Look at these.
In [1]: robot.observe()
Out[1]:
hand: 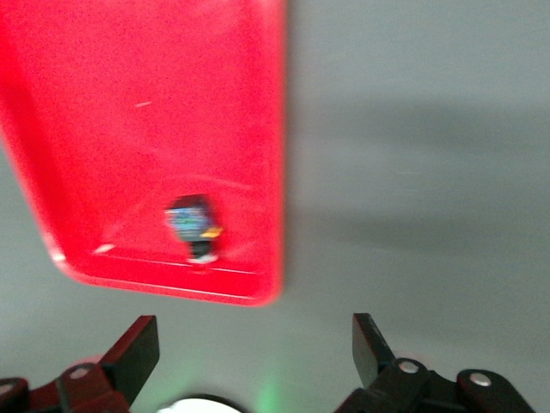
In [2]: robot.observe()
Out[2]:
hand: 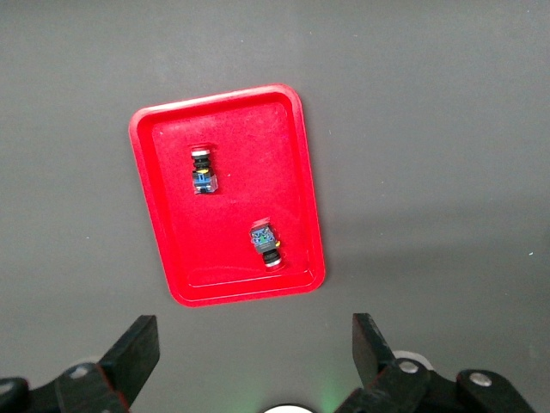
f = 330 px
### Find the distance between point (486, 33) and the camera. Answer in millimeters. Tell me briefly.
Roughly 480 mm.

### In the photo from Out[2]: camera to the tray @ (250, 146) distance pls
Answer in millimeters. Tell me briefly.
It's about 530 mm away.

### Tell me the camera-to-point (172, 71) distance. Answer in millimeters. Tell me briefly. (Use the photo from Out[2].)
It's about 509 mm away.

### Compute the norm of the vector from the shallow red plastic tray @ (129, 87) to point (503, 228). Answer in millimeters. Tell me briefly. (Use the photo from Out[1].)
Approximately 367 mm.

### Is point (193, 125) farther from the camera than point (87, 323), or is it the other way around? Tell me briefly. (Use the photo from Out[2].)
Point (87, 323), I'd say.

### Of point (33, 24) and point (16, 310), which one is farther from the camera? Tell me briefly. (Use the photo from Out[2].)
That would be point (16, 310).

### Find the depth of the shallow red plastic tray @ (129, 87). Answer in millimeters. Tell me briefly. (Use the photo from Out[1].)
Estimated at 299 mm.

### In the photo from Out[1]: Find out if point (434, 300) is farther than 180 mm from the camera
Yes

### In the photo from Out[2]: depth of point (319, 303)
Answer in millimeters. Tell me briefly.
I'd estimate 590 mm.

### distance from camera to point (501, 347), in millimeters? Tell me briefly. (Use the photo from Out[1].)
Depth: 379 mm.

